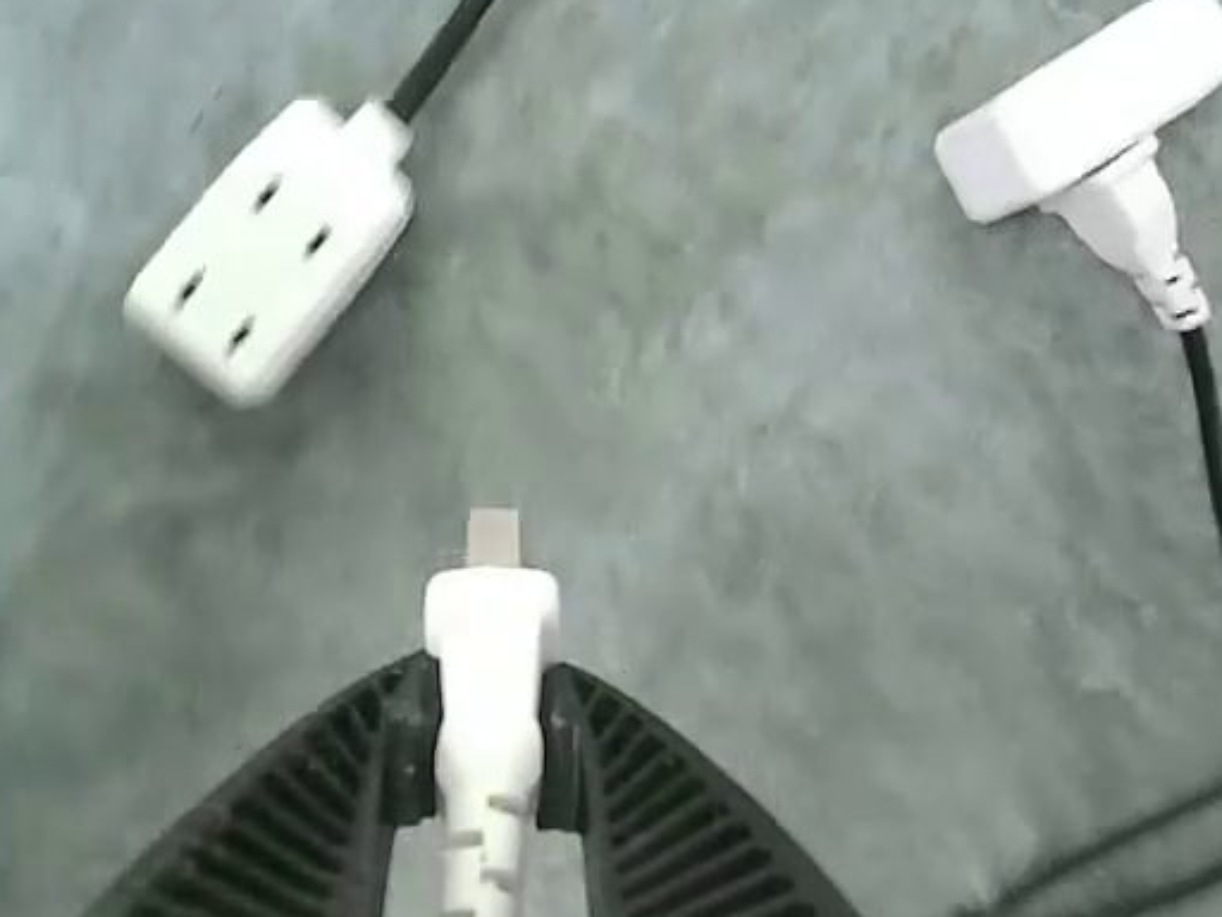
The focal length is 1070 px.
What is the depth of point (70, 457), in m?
0.214
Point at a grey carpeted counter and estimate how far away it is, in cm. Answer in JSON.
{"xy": [786, 545], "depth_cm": 22.6}
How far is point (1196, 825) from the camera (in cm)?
24.0
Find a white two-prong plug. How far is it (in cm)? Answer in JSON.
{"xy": [490, 614], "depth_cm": 12.8}
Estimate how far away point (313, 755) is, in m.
0.108
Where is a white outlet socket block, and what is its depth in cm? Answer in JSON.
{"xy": [266, 249], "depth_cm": 19.4}
